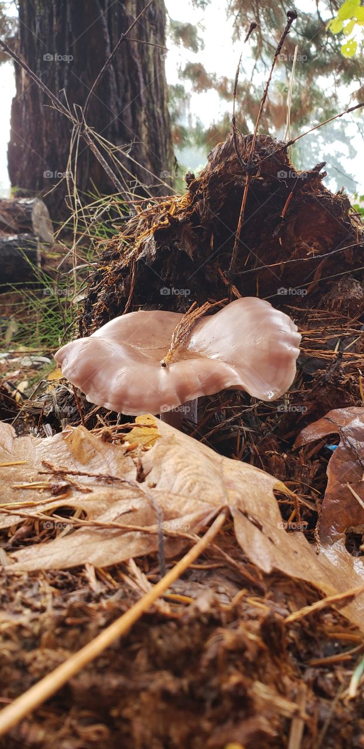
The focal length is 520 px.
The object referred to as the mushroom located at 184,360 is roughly 11.5 centimetres long.
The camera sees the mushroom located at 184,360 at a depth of 26.8 centimetres.
